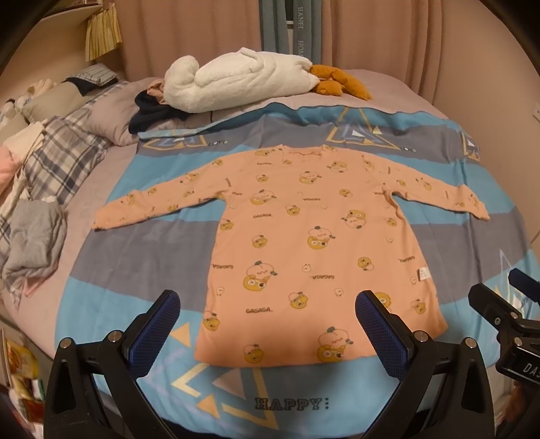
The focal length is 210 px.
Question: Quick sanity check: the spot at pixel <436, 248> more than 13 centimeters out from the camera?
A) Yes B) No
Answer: A) Yes

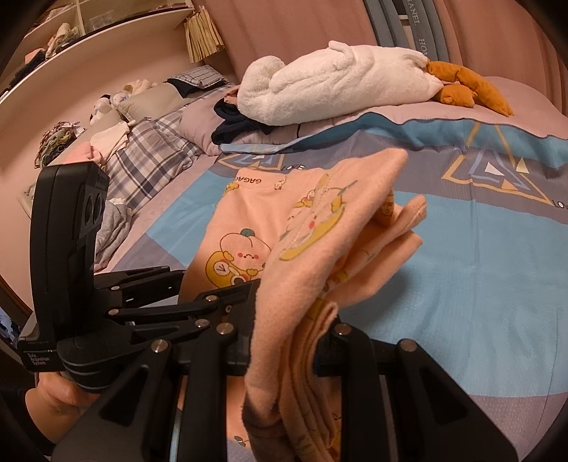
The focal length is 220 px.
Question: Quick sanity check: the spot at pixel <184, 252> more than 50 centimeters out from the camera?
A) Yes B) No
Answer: B) No

